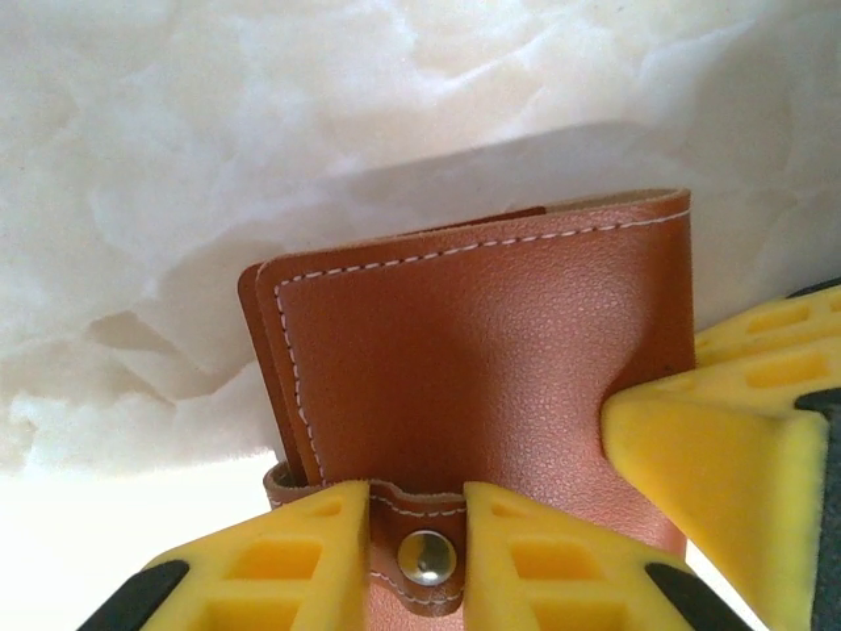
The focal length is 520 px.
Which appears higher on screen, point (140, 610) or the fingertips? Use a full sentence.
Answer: The fingertips are higher in the shot.
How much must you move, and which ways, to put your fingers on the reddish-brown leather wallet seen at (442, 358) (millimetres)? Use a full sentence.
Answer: From the current fingertip position, the reddish-brown leather wallet seen at (442, 358) is reached by moving 4 mm right, 29 mm up and 5 mm forward.
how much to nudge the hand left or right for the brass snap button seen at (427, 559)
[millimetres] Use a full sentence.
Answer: Laterally, the brass snap button seen at (427, 559) lies away from the gripper tips by 2 mm right.
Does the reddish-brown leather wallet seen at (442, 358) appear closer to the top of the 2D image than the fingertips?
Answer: Yes.
